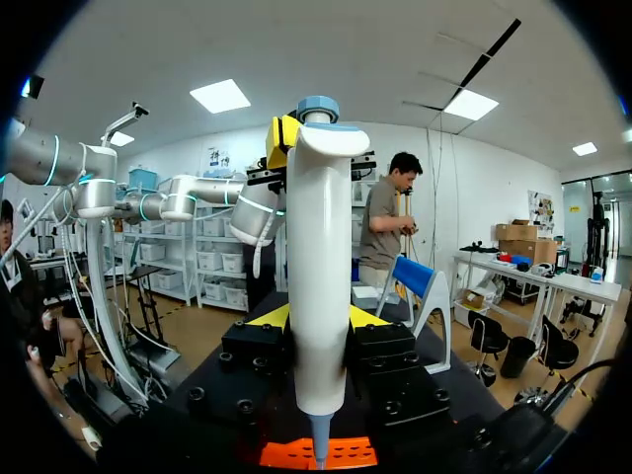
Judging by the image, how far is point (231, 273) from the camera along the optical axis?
2276mm

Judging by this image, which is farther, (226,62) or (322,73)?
(322,73)

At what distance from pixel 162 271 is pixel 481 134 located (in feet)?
18.27

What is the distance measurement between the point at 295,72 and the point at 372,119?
137.1 centimetres

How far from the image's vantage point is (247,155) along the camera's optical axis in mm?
2789

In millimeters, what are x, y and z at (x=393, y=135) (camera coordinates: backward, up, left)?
(-2647, 1369, -1055)

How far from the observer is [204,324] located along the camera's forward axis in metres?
1.92

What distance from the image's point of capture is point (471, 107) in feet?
5.66

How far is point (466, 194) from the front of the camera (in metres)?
2.59

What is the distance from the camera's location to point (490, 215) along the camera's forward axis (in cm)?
257.0

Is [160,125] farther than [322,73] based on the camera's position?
Yes

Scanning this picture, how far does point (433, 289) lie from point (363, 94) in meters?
2.38

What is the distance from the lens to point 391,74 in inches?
61.79

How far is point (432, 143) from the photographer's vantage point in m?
2.61

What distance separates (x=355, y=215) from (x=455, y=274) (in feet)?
5.64

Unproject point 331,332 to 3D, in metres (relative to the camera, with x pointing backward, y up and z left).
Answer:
(-0.090, -0.048, -0.005)

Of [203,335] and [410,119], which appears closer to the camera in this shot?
[203,335]

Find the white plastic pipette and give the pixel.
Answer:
(319, 248)
